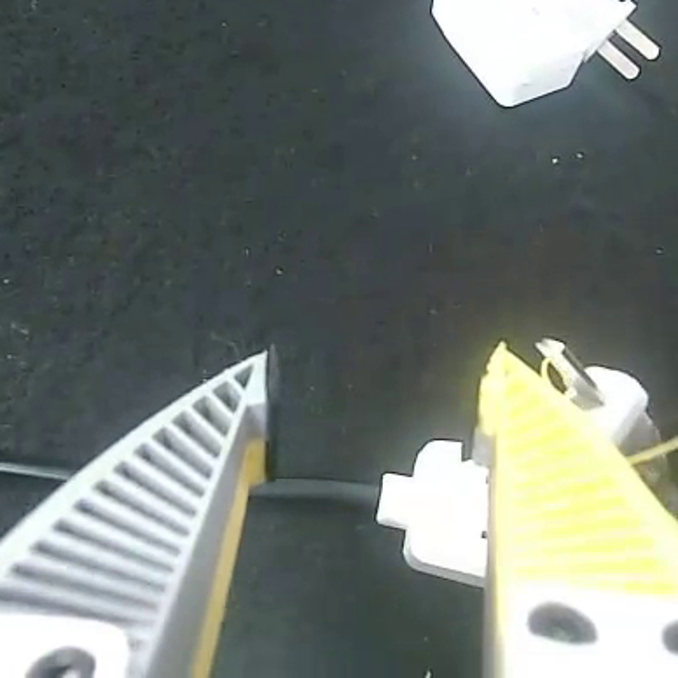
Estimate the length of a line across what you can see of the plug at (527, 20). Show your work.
True span ≈ 5.5 cm
Edge pixels: (448, 38), (617, 0)
Span in the image = sqrt((617 - 448)^2 + (38 - 0)^2) = 173 px
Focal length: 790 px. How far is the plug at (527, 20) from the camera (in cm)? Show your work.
Depth = focal length * true span / span in the image = 790 * 5.5 / 173 = 25.1 cm
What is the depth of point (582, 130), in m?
0.257
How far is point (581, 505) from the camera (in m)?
0.091
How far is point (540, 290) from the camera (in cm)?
22.5
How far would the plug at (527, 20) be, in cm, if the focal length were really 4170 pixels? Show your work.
Depth = focal length * true span / span in the image = 4170 * 5.5 / 173 = 132.6 cm
